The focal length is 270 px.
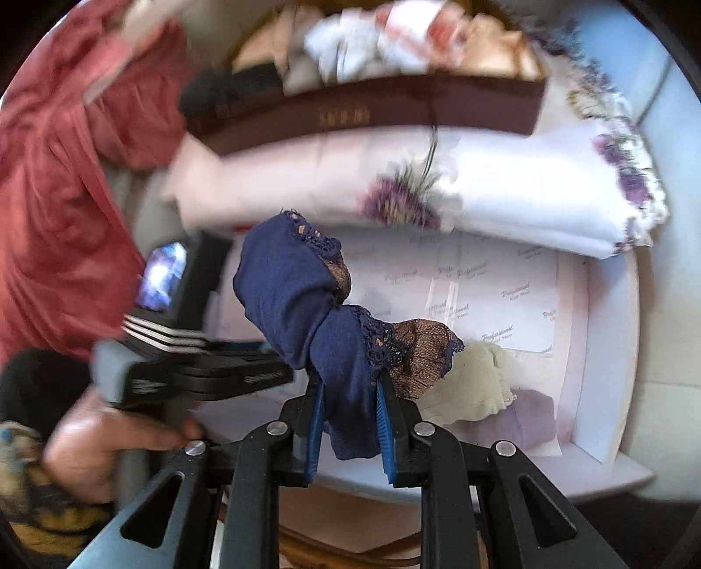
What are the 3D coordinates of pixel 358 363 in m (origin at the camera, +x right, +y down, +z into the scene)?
(0.005, 0.026, 0.107)

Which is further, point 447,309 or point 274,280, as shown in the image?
point 447,309

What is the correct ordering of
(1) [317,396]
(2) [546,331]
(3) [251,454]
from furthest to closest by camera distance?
1. (2) [546,331]
2. (1) [317,396]
3. (3) [251,454]

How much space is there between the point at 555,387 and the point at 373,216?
0.728ft

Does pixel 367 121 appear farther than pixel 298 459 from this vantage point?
Yes

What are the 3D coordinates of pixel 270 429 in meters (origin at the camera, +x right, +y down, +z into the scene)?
(-0.025, 0.042, 0.078)

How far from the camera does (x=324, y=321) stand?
0.113 metres

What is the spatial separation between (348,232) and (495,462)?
0.256 m

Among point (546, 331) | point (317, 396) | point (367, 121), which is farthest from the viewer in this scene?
point (546, 331)

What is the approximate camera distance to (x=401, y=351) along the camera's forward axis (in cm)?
12.0

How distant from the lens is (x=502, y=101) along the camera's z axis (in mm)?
104

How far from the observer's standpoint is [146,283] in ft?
0.507

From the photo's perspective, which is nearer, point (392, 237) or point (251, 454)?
point (251, 454)

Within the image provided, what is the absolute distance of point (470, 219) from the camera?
0.150 m

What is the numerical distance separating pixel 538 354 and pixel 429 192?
17.7cm

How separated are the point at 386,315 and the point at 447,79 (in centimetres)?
20.2

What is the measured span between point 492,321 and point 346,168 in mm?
178

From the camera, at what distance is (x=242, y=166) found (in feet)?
0.608

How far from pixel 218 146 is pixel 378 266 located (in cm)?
18.6

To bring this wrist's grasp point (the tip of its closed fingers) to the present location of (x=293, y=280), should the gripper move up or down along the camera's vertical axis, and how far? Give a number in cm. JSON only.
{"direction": "up", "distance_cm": 4.4}

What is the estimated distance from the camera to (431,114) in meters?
0.129

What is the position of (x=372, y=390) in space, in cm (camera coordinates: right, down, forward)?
(1.0, 3.8, 10.7)

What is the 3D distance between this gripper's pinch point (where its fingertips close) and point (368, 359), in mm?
25

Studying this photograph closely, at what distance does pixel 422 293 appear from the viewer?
24.5cm

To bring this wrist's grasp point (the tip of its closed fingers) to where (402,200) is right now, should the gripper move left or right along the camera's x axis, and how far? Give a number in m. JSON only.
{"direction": "right", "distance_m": 0.032}

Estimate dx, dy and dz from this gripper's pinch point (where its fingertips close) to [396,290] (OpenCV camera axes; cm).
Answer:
(4.6, -4.4, 12.4)

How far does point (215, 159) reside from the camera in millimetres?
198
